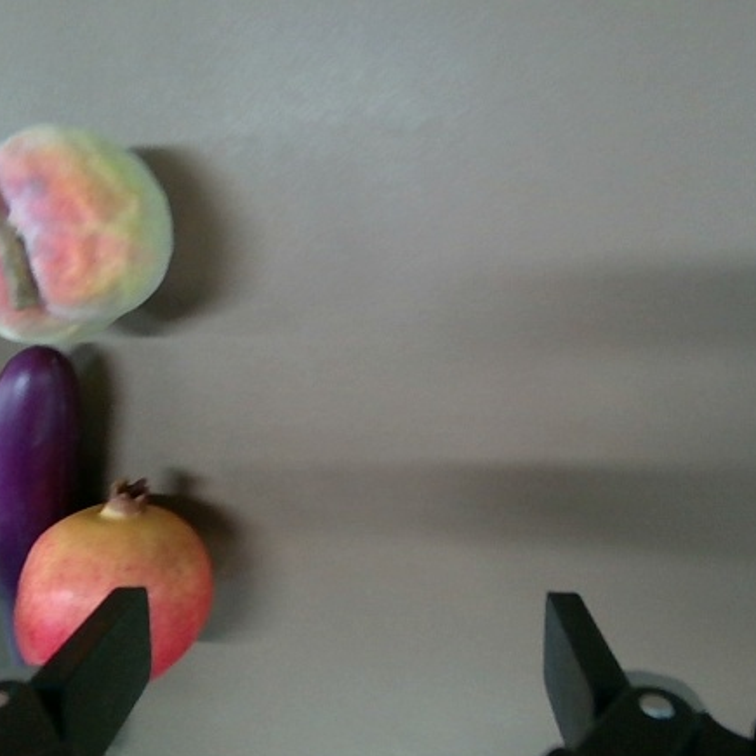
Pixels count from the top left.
Operator: Hand placement for shoving the purple eggplant toward the gripper: left or right side of it, from the camera's view?
Robot: Left
Operator: In top-left-origin pixel coordinates, is the y of the purple eggplant minus the y of the pomegranate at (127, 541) negative or positive?
Robot: Negative
Operator: Does moving the purple eggplant to the image centre require increasing its x-coordinate?
Robot: Yes
Operator: Answer false or true: in the wrist camera view, the gripper is to the right of the peach.
Robot: True
